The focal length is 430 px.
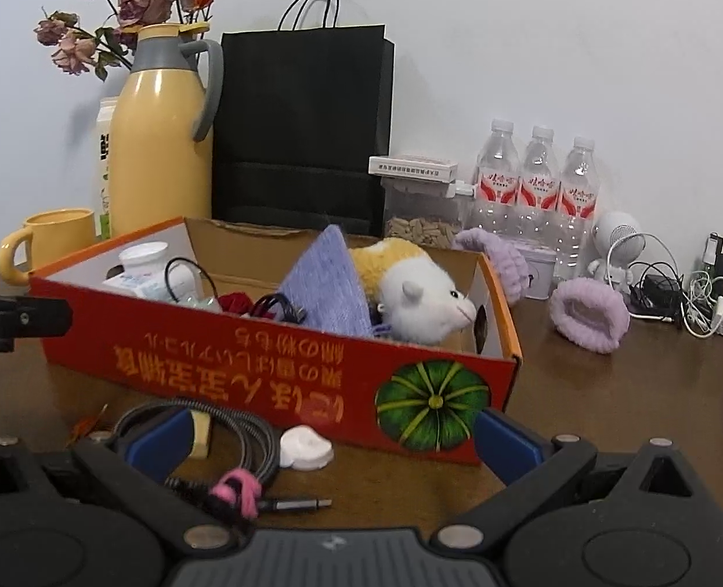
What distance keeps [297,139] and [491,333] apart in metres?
0.40

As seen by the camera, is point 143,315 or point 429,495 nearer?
point 429,495

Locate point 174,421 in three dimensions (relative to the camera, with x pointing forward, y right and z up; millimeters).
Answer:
(110, -52, -36)

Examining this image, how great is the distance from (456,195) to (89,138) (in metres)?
0.74

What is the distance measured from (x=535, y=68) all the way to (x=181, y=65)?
488mm

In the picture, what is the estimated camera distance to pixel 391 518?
184 millimetres

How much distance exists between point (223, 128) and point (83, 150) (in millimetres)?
428

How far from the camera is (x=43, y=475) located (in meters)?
0.06

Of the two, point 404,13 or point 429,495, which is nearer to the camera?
point 429,495

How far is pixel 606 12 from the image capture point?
1.573 ft

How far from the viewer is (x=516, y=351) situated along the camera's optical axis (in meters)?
0.21

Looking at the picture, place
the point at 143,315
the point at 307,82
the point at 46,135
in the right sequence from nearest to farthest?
1. the point at 143,315
2. the point at 307,82
3. the point at 46,135

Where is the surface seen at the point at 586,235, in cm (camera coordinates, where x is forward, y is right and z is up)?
(56.5, 32.9, 8.7)

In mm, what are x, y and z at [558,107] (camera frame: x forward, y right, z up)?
(552, 295, 278)

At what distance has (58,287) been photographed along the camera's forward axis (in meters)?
0.23

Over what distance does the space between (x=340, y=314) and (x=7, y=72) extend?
1162 mm

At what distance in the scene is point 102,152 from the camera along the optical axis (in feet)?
1.74

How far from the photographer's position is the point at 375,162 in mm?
489

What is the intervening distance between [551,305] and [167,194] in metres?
0.44

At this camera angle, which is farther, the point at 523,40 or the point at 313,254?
the point at 523,40

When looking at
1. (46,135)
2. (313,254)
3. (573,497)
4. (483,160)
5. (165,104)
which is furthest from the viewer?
(46,135)

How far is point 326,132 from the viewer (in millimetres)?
535

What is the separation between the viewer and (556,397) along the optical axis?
30.0cm
